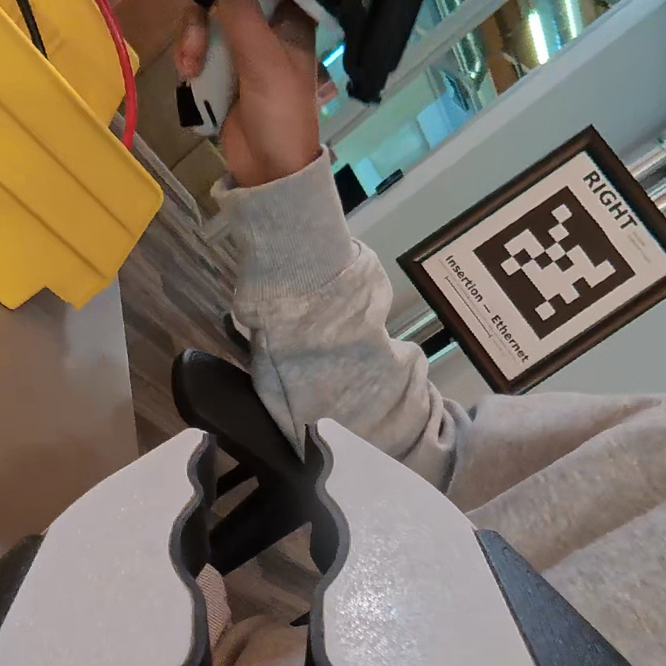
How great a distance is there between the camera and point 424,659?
0.067 m

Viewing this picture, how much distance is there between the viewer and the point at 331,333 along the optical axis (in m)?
0.373

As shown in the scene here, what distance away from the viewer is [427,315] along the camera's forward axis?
3.165 meters

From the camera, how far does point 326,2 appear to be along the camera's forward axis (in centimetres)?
34.6

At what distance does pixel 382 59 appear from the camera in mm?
374

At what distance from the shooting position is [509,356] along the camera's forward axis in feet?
2.698

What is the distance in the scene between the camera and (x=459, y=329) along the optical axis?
0.832 m

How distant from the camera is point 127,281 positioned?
2.502m
